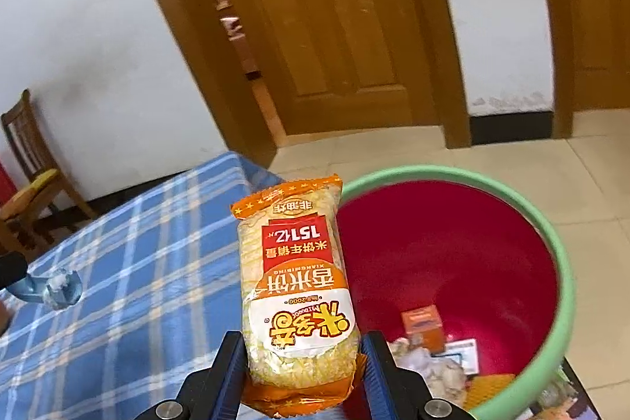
how wide would u say the snack pack is
Use inches. -> 1.4 inches
Compare the depth of the snack pack and the orange box. Which is farther? -> The orange box
